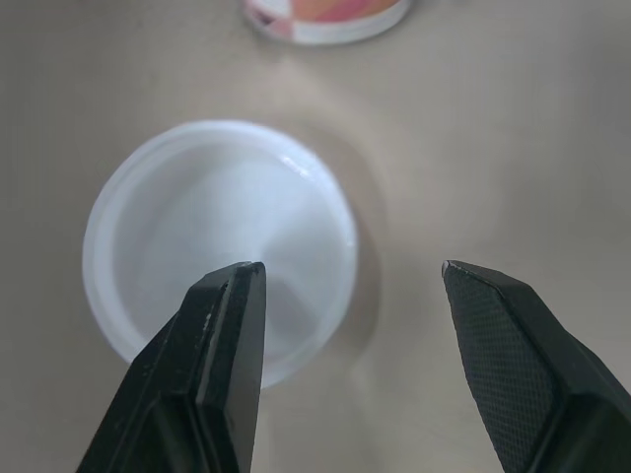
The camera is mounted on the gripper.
**Question:** Could you estimate how far the thin lid @ (x=188, y=211) is from the camera? Report lengths in centimeters.
**Answer:** 10.5 centimetres or so.

**Question:** what depth is the spot at pixel (x=81, y=253) at
Report lengths in centimeters.
**Answer:** Approximately 10.0 centimetres.

**Question:** Estimate the distance between the camera and the spot at pixel (x=144, y=279). Report lengths in centimeters.
**Answer:** I'd estimate 10.1 centimetres.

**Question:** Tell me the distance from the viewpoint to the spot at pixel (x=479, y=184). Report lengths in centimeters.
**Answer:** 10.6 centimetres.

**Question:** How far back from the lens is the spot at pixel (x=144, y=219)? Report lengths in centimeters.
**Answer:** Estimated at 10.3 centimetres.

**Question:** Distance between the spot at pixel (x=81, y=253) and the thin lid @ (x=188, y=211) please
Report lengths in centimeters.
**Answer:** Approximately 2.9 centimetres.

**Question:** Give the depth of the spot at pixel (x=148, y=291) relative to the camera. Report lengths in centimeters.
**Answer:** Roughly 10.0 centimetres.

